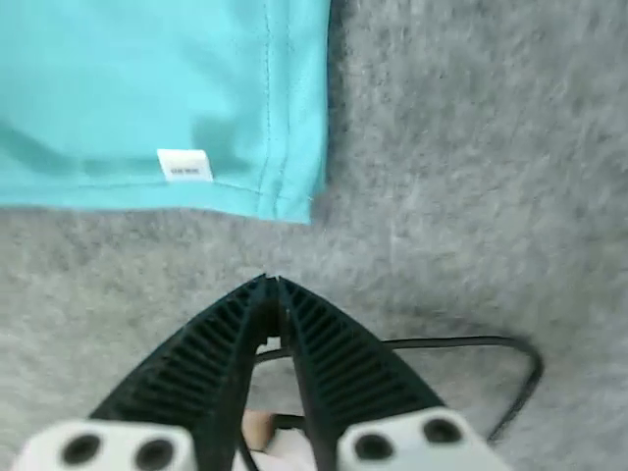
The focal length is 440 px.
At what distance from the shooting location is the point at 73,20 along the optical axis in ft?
0.446

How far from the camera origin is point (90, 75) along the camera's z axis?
0.470 ft

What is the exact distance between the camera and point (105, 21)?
136mm

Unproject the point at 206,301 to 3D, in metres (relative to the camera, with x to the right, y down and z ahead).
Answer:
(-0.043, 0.031, 0.189)

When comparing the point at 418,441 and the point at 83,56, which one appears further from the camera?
the point at 83,56

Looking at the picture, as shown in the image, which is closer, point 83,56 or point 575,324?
point 83,56

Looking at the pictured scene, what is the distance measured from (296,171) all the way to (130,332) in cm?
10.8

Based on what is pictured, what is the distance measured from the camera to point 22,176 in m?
0.156

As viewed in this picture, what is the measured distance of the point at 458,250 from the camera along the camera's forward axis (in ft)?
0.569

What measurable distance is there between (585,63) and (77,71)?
0.164 meters

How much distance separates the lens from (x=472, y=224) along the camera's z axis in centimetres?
16.9

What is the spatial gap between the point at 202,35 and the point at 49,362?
16.4cm

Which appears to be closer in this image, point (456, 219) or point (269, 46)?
point (269, 46)

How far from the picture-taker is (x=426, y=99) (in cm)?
15.2

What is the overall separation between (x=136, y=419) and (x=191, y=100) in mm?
101

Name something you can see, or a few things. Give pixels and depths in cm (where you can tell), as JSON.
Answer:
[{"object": "small white label", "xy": [183, 165], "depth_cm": 15.3}, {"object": "thin black cable", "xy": [471, 343]}]

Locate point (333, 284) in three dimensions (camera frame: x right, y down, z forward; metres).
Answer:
(0.010, 0.023, 0.182)

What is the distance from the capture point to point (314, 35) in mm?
137
